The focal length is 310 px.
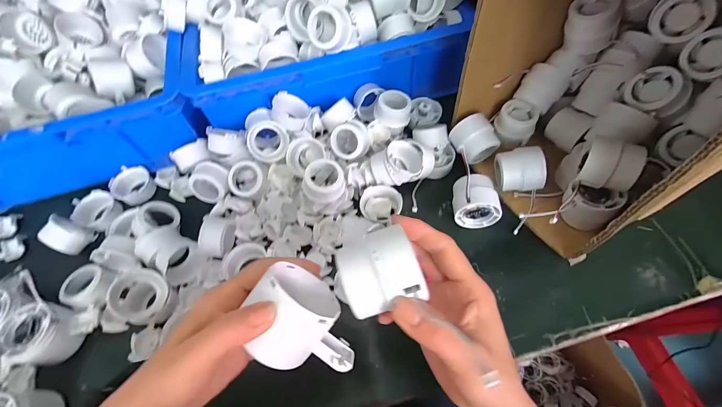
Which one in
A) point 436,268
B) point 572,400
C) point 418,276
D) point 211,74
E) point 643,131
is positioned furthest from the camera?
point 572,400

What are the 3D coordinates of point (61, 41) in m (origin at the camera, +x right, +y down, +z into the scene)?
(-0.490, -0.265, 0.508)

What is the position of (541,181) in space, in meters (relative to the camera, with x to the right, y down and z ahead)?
(0.217, -0.027, 0.373)

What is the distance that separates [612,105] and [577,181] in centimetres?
11.7

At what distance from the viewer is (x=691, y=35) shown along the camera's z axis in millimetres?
329

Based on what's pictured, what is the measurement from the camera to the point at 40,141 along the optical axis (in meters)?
0.382

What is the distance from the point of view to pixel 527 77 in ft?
1.390

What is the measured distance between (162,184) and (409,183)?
14.78 inches

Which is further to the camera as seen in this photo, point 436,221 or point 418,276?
point 436,221

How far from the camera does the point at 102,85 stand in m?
0.459

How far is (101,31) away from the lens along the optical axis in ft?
1.750

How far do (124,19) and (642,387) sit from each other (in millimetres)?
1519

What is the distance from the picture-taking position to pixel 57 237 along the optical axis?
401 mm

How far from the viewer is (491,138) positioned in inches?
16.16

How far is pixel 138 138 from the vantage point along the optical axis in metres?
0.441

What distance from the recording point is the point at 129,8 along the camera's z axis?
531 millimetres

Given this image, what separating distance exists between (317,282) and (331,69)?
1.024ft

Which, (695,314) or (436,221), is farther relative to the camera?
(695,314)

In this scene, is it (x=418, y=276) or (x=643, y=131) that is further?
(x=643, y=131)

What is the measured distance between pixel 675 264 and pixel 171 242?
59.9 centimetres

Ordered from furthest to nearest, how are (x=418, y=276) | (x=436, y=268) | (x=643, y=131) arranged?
(x=643, y=131) > (x=436, y=268) > (x=418, y=276)

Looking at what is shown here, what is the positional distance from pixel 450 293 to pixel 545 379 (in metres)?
0.854

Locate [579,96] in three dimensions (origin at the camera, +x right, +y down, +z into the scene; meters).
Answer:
(0.289, -0.141, 0.411)
